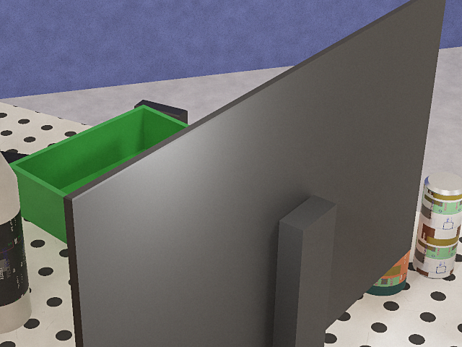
(1) How long would a straight line from point (6, 343) to the can seen at (438, 225) be (cm)?
Solution: 54.2 cm.
(2) How long would a straight line from point (397, 150) to point (397, 250) be (cm)?
Solution: 15.0 cm.
(3) How long would a straight line from point (37, 285) to point (109, 107) be (cm)?
Solution: 251.9 cm.
(4) How long would a straight line from point (27, 316) to point (307, 241) be (cm)?
Solution: 45.1 cm.
(5) Has the can seen at (438, 225) got more than 220 cm of space between it and the camera?
Solution: No.
(6) Which one's further back, point (307, 241) or point (397, 250)?
Solution: Point (397, 250).
(7) How far off is point (6, 343) from whoever took this picture (cm)?
Solution: 110.4 cm.
(8) What's the z-distance of point (27, 316) from the camera (cm)?
Solution: 113.5 cm.
